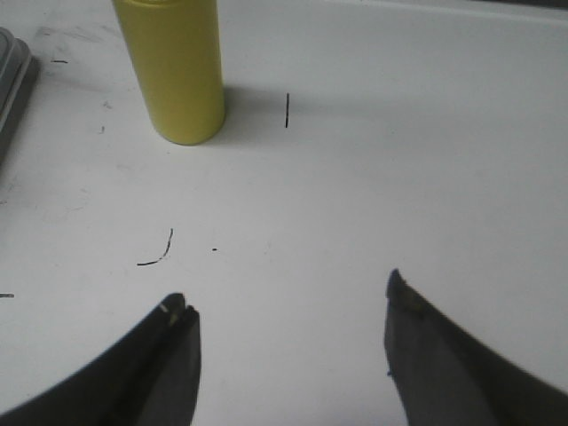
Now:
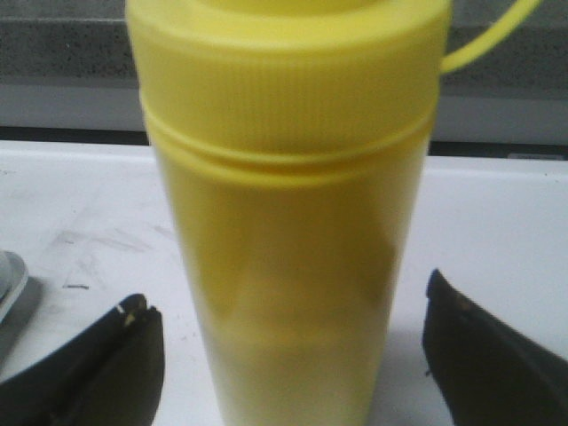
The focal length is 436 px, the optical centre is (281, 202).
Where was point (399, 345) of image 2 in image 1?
[245, 96]
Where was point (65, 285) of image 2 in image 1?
[52, 60]
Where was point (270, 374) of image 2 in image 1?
[165, 89]
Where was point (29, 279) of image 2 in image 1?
[31, 57]
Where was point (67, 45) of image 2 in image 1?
out of view
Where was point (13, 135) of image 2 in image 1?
out of view
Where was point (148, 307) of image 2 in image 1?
on the gripper
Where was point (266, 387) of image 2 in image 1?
[165, 96]
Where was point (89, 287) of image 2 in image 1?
[68, 62]
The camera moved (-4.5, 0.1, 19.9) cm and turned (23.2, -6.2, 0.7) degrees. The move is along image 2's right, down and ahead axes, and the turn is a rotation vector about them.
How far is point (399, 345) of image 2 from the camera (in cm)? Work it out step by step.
In image 1: (245, 96)
Lens distortion: small
Corrected for the turn = (245, 96) rotated by (-23.2, 6.2, -0.7) degrees = (293, 276)
Disparity in x = 293 − 399 = -106 px
Pixels from centre = 293 − 281 = 12 px
Depth = (focal length × move right − pixels from centre × move ahead) / disparity = (436 × (-4.5) − 12 × 19.9) / (-106) = (-1962 − 238.8) / (-106) = -2200.8 / (-106) = 20.8 cm
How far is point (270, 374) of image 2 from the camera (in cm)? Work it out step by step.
In image 1: (165, 89)
Lens distortion: small
Corrected for the turn = (165, 89) rotated by (-23.2, 6.2, -0.7) degrees = (216, 270)
Disparity in y = 270 − 374 = -104 px
Pixels from centre = 270 − 202 = 68 px
Depth = (focal length × move down − pixels from centre × move ahead) / disparity = (436 × 0.1 − 68 × 19.9) / (-104) = (43.6 − 1353.2) / (-104) = -1309.6 / (-104) = 12.6 cm
